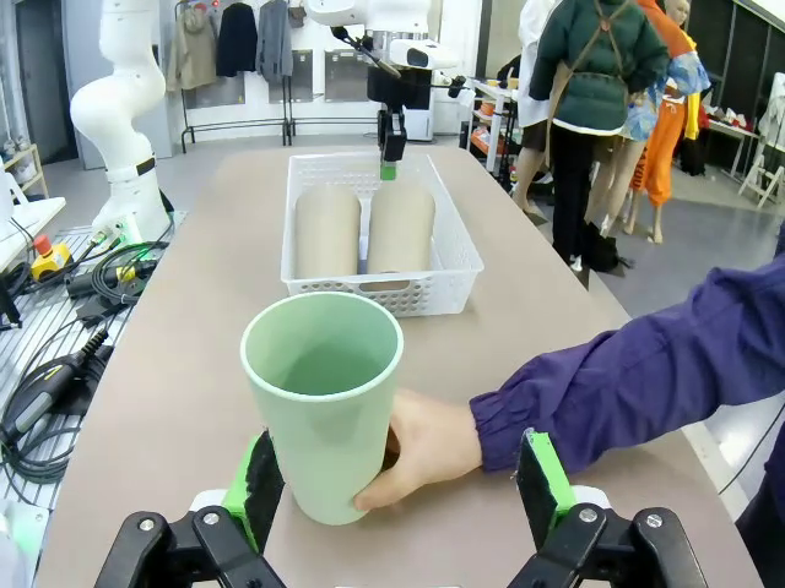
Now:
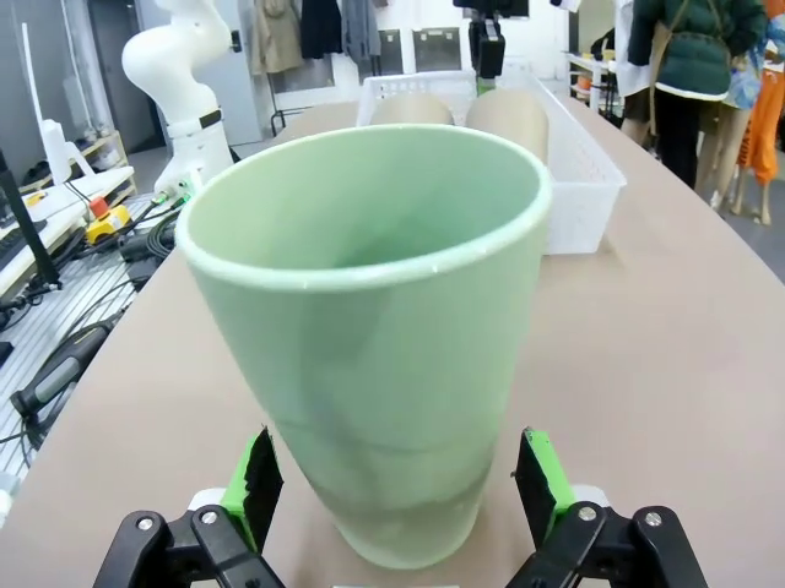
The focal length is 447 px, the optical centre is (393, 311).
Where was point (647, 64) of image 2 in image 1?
[547, 99]
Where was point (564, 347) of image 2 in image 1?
[435, 387]
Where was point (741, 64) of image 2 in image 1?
[639, 99]
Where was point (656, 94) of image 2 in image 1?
[553, 130]
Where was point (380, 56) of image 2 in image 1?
[291, 76]
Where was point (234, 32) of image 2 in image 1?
[154, 46]
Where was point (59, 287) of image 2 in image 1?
[19, 325]
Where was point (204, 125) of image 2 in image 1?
[140, 172]
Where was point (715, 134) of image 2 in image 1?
[609, 163]
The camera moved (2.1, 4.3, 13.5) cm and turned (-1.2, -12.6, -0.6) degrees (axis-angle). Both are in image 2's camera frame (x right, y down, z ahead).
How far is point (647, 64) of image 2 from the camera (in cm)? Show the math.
In image 1: (547, 99)
Lens distortion: too large to triangulate
Estimated depth ~ 147.2 cm
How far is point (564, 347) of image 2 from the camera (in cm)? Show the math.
In image 1: (435, 387)
Lens distortion: too large to triangulate
Estimated depth ~ 27.2 cm
